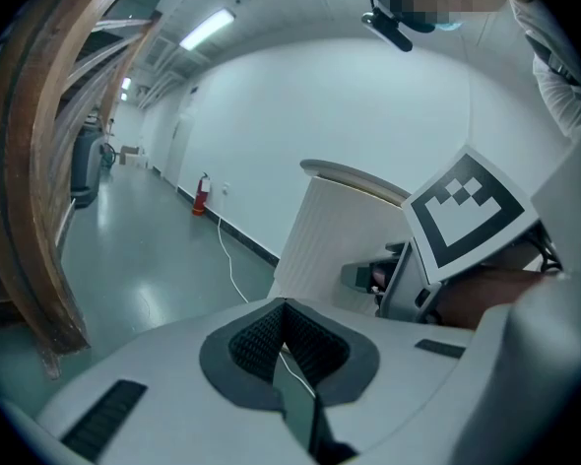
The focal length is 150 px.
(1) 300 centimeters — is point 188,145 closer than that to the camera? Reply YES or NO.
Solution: YES.
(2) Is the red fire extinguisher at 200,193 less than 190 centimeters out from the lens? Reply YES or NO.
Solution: YES.
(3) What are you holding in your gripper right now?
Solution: Nothing, it looks empty
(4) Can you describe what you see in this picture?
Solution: A gripper's pale fingers with dark textured pads fill the foreground, with a black-and-white square marker on the right and a long white-walled corridor with a grey-green floor, a red fire extinguisher and a wooden structure beyond.
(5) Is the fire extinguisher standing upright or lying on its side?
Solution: Standing upright
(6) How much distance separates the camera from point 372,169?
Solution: 82.1 centimeters.
